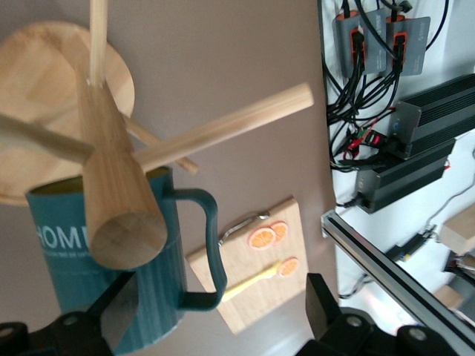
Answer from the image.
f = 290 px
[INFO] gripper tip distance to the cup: 7.3 centimetres.
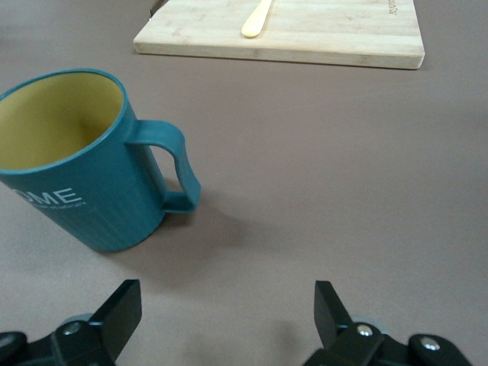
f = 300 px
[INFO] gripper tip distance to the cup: 10.6 centimetres.
